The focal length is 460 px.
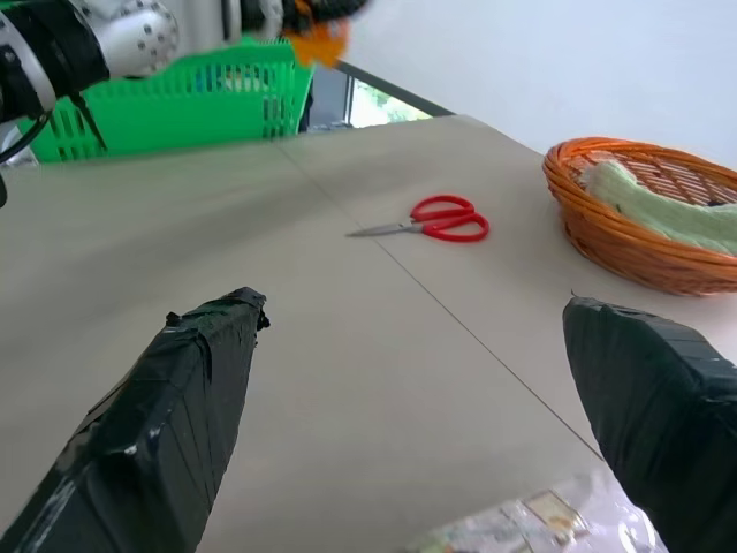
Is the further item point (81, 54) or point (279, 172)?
point (279, 172)

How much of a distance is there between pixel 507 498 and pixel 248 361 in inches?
8.87

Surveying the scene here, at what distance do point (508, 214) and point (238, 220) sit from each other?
11.91 inches

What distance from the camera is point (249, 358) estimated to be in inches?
3.72

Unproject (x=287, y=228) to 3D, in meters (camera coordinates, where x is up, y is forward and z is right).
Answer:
(0.048, 0.453, -0.075)

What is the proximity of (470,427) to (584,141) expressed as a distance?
384 mm

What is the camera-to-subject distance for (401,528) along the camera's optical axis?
0.240m

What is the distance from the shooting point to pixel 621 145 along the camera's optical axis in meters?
0.515

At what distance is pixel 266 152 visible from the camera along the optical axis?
1.933 feet

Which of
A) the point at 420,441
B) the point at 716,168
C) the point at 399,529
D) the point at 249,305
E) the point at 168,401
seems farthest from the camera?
the point at 716,168

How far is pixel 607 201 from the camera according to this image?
1.463ft

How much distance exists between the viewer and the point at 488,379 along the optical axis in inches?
12.95

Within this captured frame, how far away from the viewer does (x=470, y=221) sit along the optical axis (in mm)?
500

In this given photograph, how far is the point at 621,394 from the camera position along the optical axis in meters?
0.078

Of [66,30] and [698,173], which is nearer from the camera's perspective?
[66,30]

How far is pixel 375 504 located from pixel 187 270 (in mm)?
248

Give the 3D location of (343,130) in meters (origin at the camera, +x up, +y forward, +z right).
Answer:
(0.217, 0.672, -0.028)

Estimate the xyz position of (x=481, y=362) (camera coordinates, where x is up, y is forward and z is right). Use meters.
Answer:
(-0.065, 0.342, 0.090)

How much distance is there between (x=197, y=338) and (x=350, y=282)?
32.5 centimetres

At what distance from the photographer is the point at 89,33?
26.8 cm

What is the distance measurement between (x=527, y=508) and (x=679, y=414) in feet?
0.587

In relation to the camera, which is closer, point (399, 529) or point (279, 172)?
point (399, 529)

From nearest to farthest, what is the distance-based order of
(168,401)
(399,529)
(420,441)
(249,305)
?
(168,401), (249,305), (399,529), (420,441)
